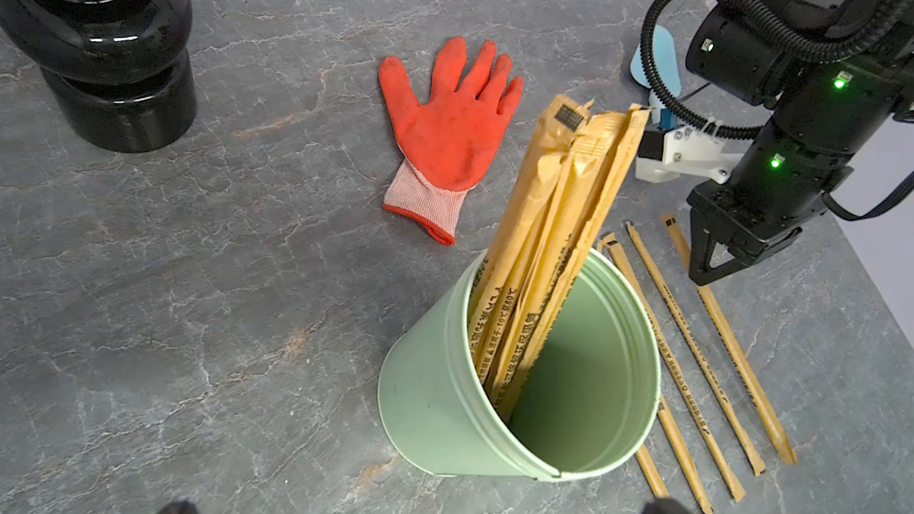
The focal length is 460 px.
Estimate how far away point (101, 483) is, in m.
0.263
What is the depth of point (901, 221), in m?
0.535
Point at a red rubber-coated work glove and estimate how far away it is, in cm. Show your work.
Pixel: (448, 132)
Edge pixels: (387, 105), (495, 155)
Size in pixels = √((495 − 387)² + (155 − 105)²) = 119 px
Physical size ≈ 10.9 cm
Depth = focal length × physical size / size in pixels = 460 × 10.9 / 119 = 42.1 cm
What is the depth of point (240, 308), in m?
0.321
